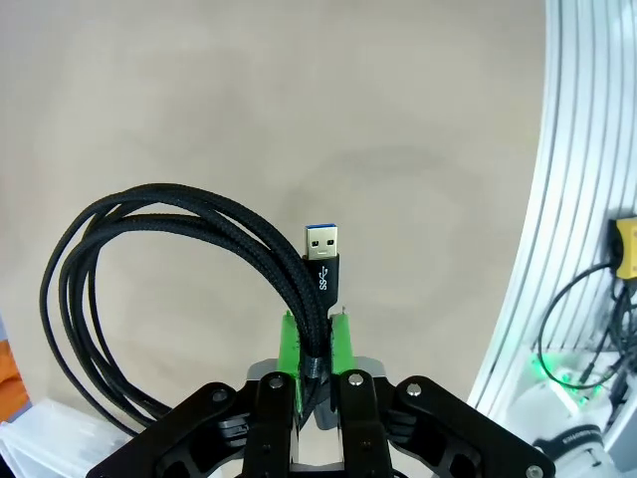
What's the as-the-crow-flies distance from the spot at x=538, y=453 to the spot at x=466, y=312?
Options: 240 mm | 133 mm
240 mm
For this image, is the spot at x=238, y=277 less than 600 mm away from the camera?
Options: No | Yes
Yes
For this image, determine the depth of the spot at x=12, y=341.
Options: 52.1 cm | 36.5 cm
36.5 cm
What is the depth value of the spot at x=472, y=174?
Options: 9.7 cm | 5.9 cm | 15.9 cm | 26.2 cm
26.2 cm
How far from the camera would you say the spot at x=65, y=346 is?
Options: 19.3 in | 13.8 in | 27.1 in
13.8 in
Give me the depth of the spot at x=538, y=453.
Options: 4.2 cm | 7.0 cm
7.0 cm
